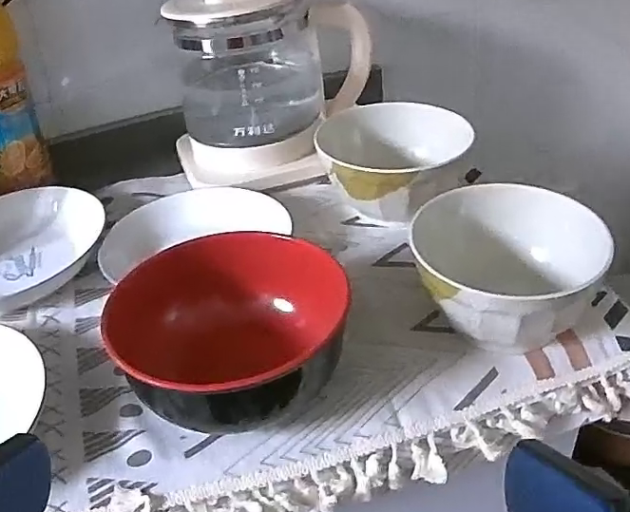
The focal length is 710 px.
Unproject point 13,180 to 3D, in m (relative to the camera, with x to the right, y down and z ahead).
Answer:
(-0.328, -0.084, 0.722)

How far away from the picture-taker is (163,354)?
1.604 ft

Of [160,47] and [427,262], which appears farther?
[160,47]

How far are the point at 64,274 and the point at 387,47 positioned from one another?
52.1cm

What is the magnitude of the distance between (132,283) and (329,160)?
21.7 centimetres

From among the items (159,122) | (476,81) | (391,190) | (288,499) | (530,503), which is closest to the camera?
(530,503)

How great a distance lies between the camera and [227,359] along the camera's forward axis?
49.9 centimetres

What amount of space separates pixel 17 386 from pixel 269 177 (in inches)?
13.11

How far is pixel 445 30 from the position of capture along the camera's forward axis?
905 mm

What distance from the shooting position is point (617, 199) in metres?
1.182

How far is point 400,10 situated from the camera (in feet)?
2.851

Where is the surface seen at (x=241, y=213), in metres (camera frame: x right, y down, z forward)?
(-0.069, -0.040, 0.663)

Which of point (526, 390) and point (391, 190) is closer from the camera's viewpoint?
point (526, 390)

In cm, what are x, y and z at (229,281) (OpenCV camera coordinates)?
(-6.4, 1.9, 52.6)

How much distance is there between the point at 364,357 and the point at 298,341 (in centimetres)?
5.2

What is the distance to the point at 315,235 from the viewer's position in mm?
649

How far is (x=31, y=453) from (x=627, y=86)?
1144 millimetres

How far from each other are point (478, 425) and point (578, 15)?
2.406ft

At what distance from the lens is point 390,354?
1.691 ft

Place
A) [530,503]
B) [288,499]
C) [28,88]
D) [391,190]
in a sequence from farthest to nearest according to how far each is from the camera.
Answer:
[28,88]
[391,190]
[288,499]
[530,503]

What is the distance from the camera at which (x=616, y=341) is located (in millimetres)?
507

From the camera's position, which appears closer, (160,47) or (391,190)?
(391,190)

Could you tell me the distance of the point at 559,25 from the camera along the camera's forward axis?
95.7 centimetres
